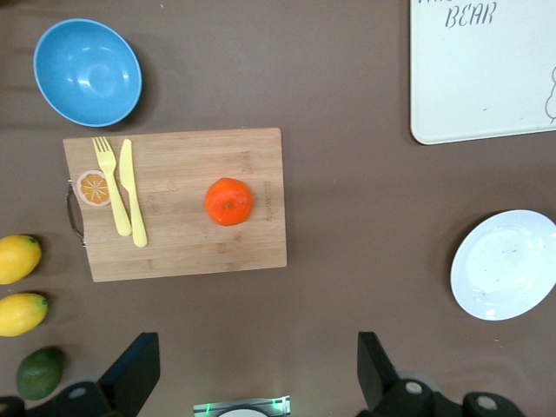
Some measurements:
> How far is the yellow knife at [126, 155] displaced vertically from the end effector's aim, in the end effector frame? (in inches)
up 4.6
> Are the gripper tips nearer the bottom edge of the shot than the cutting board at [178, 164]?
yes
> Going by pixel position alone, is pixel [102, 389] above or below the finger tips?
below
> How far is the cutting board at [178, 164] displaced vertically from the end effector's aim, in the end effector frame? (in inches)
up 4.1
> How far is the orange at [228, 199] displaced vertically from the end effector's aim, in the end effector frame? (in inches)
up 2.0
